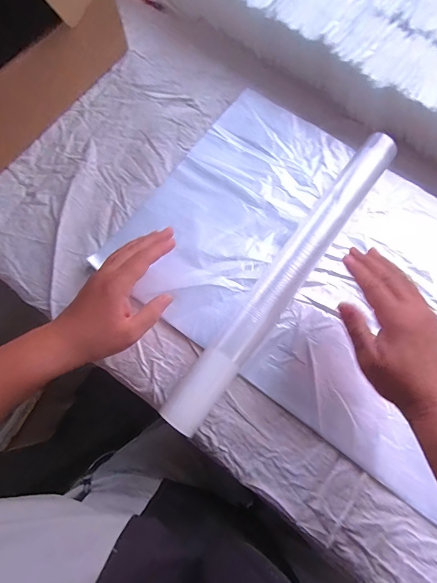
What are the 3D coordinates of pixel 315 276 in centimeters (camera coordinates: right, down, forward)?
(10.9, -1.6, 39.6)

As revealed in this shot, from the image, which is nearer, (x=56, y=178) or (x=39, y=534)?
(x=39, y=534)

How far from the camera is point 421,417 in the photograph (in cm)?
26.5

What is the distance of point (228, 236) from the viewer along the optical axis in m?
0.409

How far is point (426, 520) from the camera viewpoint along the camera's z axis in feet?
1.070

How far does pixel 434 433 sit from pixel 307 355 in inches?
5.35

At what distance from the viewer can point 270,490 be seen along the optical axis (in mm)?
342

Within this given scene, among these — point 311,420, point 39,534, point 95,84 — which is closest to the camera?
point 39,534

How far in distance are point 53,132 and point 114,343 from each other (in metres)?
0.311

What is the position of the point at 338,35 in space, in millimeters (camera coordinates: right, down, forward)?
(140, -299, 420)

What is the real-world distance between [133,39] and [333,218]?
375 millimetres

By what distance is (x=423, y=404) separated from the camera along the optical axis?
10.37 inches

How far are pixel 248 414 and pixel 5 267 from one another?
1.055 feet

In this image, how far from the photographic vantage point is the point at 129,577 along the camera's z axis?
20.2 centimetres

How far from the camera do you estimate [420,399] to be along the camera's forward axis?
264 millimetres

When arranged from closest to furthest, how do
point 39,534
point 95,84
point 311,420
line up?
point 39,534
point 311,420
point 95,84

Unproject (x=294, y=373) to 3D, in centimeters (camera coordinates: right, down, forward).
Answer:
(7.9, 8.5, 36.6)

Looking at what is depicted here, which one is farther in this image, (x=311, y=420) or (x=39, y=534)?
(x=311, y=420)

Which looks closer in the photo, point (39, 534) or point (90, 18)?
point (39, 534)

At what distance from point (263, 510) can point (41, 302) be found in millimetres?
376

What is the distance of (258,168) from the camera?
43.8 cm

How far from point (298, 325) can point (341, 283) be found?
0.070 metres

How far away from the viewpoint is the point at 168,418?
324 millimetres
